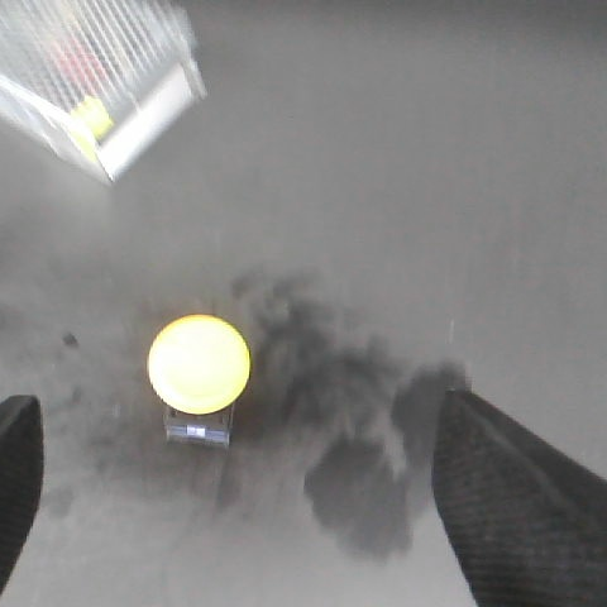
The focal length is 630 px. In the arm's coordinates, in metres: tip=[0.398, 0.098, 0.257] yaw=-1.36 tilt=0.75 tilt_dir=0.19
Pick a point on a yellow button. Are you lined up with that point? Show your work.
Yellow button: pixel (199, 361)
Spot straight below the gripper: (220, 497)
Gap right in the image ≈ -0.011 m
Gap up in the image ≈ 0.045 m
Image right, in the arm's axes = (cos(yaw), sin(yaw)) = (cos(-1.36), sin(-1.36)) = (0.209, -0.978)
Image up, in the arm's axes = (-sin(yaw), cos(yaw)) = (0.978, 0.209)
Move = gap right · image right + gap up · image up = -0.011 · (0.209, -0.978) + 0.045 · (0.978, 0.209) = (0.042, 0.020) m
New position = tip + move = (0.398, 0.098) + (0.042, 0.020) = (0.440, 0.118) m
Distance to move = √(0.042² + 0.020²) = 0.047 m
Lined up (within 0.02 m)? 0.047 ≥ 0.02, so no
